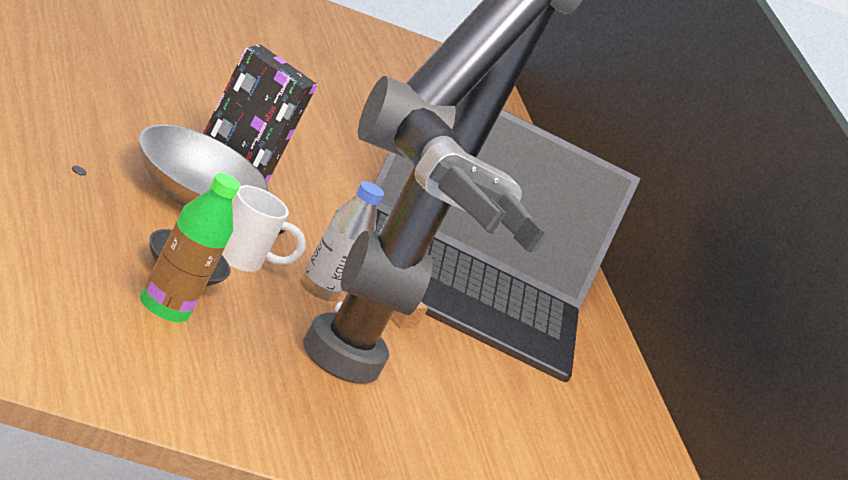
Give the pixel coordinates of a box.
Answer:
[261,108]

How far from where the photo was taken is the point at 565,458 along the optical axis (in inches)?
128.71

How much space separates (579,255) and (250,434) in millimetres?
784

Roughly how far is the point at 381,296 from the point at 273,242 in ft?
0.71

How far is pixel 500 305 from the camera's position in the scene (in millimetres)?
3518

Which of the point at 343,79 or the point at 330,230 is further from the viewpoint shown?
the point at 343,79

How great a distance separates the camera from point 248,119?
3.48 m

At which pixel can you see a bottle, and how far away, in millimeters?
(191, 252), 3070 millimeters

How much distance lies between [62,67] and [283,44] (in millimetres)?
493

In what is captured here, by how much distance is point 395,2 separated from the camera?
6.83 m

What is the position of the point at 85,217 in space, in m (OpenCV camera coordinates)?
(-0.389, -0.026, 3.227)

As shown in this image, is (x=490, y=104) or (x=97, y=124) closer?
(x=490, y=104)

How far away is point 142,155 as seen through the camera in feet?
11.00

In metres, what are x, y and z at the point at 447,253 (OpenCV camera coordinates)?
(0.030, 0.017, 3.579)

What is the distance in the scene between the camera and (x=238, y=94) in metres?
3.48

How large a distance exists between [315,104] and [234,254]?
587 millimetres

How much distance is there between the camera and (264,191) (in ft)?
10.90

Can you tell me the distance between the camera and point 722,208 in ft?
11.64

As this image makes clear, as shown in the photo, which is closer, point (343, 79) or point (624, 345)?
point (624, 345)
